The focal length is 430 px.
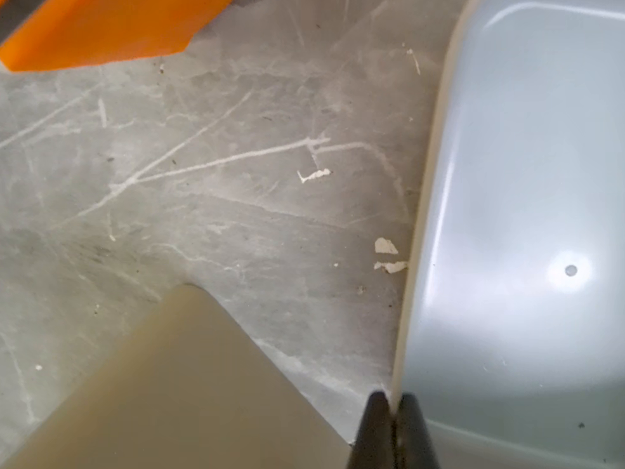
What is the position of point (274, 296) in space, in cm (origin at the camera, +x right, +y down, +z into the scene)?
(-1.5, 2.4, 19.7)

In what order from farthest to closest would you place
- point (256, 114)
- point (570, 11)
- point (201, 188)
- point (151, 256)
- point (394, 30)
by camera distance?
point (151, 256) > point (201, 188) > point (256, 114) > point (394, 30) > point (570, 11)

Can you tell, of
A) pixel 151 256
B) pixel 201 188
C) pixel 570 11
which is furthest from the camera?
pixel 151 256

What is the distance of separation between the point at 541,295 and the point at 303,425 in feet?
0.39

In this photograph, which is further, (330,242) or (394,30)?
(330,242)

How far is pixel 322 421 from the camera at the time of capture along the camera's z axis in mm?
216

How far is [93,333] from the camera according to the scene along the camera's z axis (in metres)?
0.24

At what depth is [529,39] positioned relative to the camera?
0.12 meters

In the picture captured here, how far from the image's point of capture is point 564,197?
138mm

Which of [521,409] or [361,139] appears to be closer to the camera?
[361,139]

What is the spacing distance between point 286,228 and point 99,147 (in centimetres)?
8.4

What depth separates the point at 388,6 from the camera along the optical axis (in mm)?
136

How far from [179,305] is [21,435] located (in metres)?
0.15

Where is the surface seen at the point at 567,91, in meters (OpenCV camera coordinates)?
(0.084, -0.044, 0.124)

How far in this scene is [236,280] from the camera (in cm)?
19.9

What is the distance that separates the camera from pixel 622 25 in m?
0.11

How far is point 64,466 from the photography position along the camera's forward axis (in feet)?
0.46

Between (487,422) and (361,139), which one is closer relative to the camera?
(361,139)

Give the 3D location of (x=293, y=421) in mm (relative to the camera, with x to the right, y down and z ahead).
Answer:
(-6, 76, 204)

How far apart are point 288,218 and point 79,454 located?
9.3cm

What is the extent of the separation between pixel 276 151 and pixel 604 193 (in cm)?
12.2

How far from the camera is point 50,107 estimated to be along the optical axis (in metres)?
0.19

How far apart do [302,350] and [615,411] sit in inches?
5.32
